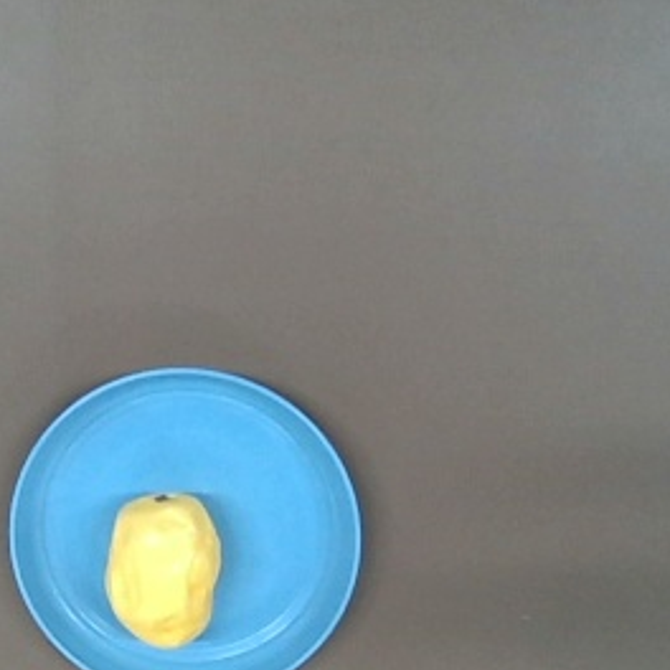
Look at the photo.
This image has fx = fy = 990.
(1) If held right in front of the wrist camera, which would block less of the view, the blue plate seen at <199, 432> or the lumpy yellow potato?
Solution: The lumpy yellow potato
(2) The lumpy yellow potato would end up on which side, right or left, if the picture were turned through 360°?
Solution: Left
